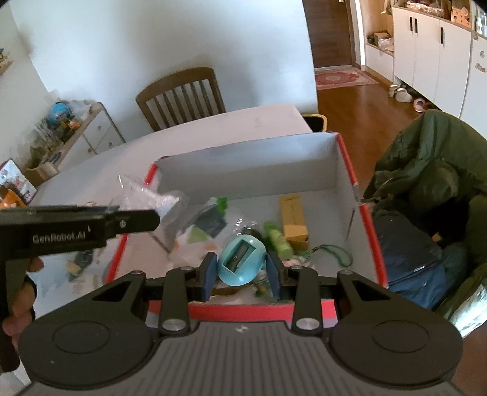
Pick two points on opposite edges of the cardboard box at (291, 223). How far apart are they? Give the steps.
True size ≈ 2.9 cm
Edges: (282, 225), (305, 221)
Apparent size = √((305 − 282)² + (225 − 221)²) = 23 px
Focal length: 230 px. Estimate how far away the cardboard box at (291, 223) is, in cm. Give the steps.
Depth = focal length × true size / apparent size = 230 × 2.9 / 23 = 29.0 cm
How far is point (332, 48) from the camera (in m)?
2.148
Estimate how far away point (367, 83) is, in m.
1.979
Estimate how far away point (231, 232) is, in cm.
31.4
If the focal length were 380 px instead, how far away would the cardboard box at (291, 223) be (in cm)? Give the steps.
Depth = focal length × true size / apparent size = 380 × 2.9 / 23 = 47.9 cm
